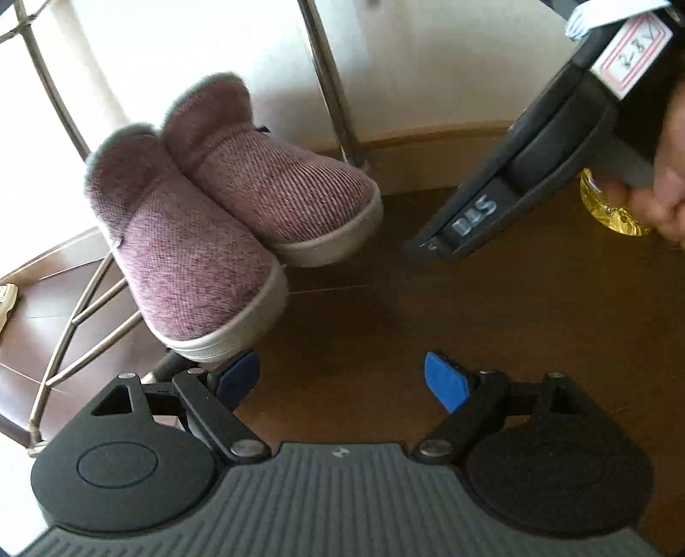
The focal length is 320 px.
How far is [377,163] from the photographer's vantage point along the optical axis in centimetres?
34.0

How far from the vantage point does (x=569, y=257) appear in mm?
251

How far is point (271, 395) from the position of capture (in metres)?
0.250

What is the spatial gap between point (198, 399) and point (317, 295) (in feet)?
0.745

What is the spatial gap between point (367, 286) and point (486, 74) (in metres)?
0.250

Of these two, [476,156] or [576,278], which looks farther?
[476,156]

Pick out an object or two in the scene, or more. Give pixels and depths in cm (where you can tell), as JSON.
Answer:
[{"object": "gold ring", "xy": [608, 210]}, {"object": "dark brown wooden floor", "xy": [428, 309], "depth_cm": 26.4}, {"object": "metal tube shoe rack", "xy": [77, 317], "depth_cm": 38.9}]

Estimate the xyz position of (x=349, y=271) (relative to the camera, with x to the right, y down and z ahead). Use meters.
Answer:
(0.007, -0.009, 0.314)

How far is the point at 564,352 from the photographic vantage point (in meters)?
0.200

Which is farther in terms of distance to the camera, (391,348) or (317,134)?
(317,134)

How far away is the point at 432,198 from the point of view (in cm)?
35.1

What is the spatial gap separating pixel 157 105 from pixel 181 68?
62 mm

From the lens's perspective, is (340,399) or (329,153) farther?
(329,153)

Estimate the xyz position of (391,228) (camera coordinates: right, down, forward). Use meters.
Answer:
(0.054, -0.056, 0.337)

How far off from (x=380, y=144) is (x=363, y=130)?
24 millimetres

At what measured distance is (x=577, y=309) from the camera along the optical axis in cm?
21.8

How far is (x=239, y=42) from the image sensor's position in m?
0.248

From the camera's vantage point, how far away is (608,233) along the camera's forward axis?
0.818ft
